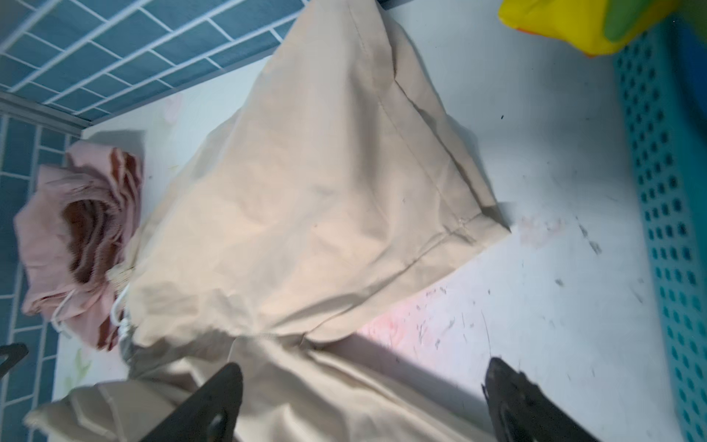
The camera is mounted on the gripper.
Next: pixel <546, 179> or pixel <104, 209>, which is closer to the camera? Pixel <546, 179>
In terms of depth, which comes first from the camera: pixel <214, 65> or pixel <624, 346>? Pixel <624, 346>
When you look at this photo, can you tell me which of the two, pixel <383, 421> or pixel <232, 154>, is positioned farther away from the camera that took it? Pixel <232, 154>
